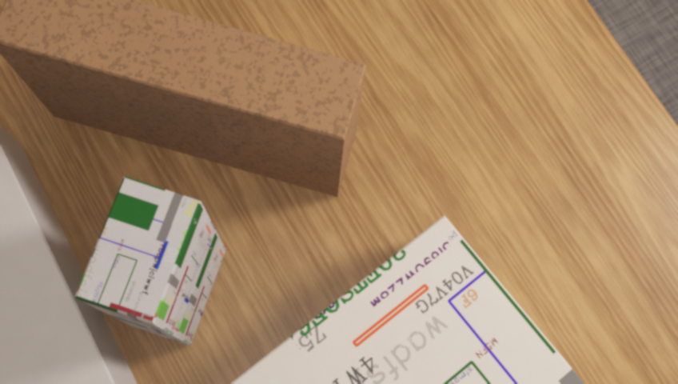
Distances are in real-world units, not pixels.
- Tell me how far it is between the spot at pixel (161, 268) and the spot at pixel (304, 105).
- About 8.3 cm
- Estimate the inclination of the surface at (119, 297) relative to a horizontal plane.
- About 0 degrees
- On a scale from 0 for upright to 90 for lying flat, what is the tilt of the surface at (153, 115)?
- About 0 degrees
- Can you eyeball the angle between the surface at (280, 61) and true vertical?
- About 90 degrees
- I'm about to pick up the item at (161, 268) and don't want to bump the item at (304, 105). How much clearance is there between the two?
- About 3.8 cm
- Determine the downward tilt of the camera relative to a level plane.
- About 75 degrees
